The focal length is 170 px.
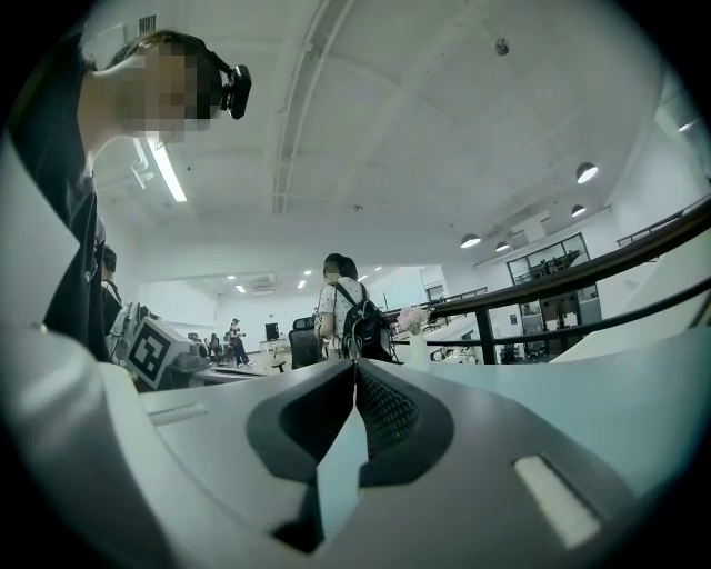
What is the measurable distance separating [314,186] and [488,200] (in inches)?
175.86

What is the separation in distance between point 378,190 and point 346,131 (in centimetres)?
147.6

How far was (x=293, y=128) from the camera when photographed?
171.0cm

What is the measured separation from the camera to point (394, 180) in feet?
10.144

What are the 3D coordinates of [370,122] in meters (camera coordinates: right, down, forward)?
(0.200, -2.227, 1.901)

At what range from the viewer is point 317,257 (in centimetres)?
345.6

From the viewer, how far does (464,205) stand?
388.9 cm

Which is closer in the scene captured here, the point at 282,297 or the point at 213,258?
the point at 213,258

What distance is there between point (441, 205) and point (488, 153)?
66.33 inches

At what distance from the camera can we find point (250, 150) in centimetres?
183.4

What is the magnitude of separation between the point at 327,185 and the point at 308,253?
141.7 cm

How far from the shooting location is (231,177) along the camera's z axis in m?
2.123

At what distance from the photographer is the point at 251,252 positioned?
9.557 feet

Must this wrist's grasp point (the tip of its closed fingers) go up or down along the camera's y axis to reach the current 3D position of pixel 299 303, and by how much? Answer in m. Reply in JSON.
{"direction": "down", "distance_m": 0.798}

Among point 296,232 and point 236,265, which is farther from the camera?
point 296,232

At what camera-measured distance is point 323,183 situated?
2.914 m

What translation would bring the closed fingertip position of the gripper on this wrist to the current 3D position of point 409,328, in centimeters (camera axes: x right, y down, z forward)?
(22.1, 14.8, 54.4)

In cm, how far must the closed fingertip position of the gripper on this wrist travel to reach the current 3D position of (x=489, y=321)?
87.3

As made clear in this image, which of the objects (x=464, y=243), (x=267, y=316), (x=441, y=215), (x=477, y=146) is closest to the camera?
(x=477, y=146)

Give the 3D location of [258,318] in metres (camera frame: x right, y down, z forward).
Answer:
(-3.165, 1.284, 4.925)

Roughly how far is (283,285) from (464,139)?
6005 mm

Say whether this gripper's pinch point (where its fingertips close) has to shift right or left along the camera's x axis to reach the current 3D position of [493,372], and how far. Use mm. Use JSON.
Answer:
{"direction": "right", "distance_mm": 478}

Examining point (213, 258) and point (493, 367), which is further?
point (213, 258)

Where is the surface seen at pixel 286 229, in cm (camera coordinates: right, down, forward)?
(-144.6, -101.0, 325.0)

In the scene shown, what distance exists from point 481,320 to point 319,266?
3112mm

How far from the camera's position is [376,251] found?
159.25 inches

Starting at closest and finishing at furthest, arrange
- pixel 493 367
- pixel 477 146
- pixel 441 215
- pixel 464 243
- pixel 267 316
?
pixel 493 367, pixel 477 146, pixel 464 243, pixel 441 215, pixel 267 316
